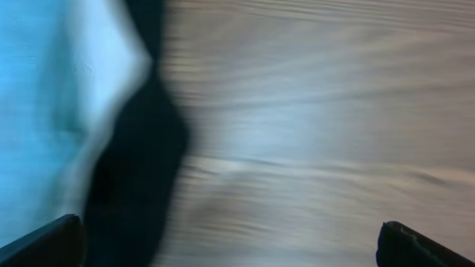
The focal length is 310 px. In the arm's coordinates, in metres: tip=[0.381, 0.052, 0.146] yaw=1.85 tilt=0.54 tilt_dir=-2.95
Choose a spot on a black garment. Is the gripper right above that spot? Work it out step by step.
Black garment: at (136, 167)
Spot straight below the gripper: (222, 180)
Gap right in the image: about -0.067 m
Gap up in the image: about 0.011 m
Image right, in the arm's axes = (cos(yaw), sin(yaw)) = (cos(1.85), sin(1.85)) = (-0.276, 0.961)
Image up, in the arm's axes = (-sin(yaw), cos(yaw)) = (-0.961, -0.276)
Move = gap right * image right + gap up * image up = -0.067 * (-0.276, 0.961) + 0.011 * (-0.961, -0.276) = (0.008, -0.067) m
New position = tip + move = (0.381, 0.052) + (0.008, -0.067) = (0.389, -0.015) m
Length of the move = sqrt(0.008^2 + (-0.067)^2) = 0.067 m
Lined up (within 0.02 m)? 0.067 >= 0.02, so no
